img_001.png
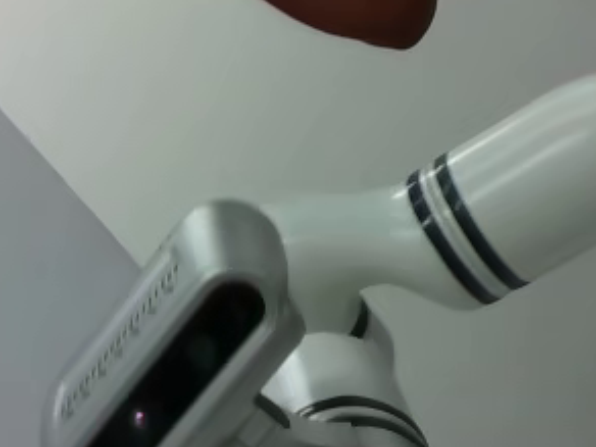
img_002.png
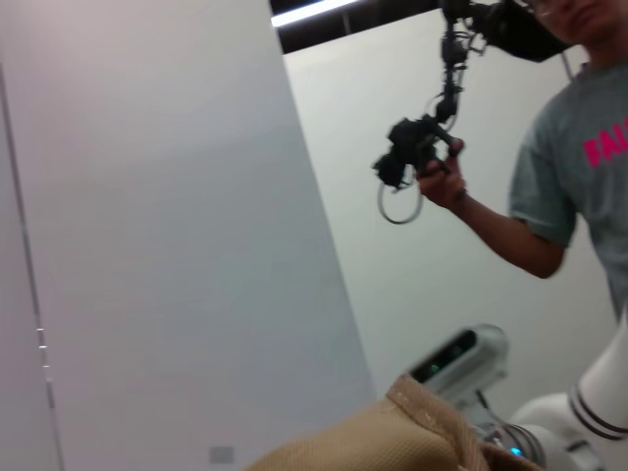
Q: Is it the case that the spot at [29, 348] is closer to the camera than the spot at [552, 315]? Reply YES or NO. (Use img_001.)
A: YES.
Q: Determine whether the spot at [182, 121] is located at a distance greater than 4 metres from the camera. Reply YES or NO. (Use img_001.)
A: NO.
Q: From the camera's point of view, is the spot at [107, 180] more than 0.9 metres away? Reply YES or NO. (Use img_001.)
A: YES.
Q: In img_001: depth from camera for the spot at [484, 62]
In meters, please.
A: Approx. 1.99 metres.
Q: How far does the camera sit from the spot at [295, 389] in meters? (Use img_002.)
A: Approx. 0.76 metres.
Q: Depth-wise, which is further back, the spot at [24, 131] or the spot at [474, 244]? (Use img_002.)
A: The spot at [474, 244].
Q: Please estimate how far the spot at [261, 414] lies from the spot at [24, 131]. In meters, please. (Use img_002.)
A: Approx. 0.52 metres.
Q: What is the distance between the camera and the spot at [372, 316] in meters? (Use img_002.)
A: Approx. 1.92 metres.
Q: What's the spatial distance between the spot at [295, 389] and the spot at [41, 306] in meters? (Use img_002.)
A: Approx. 0.35 metres.
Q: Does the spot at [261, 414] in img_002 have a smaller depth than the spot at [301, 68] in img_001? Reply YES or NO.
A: YES.
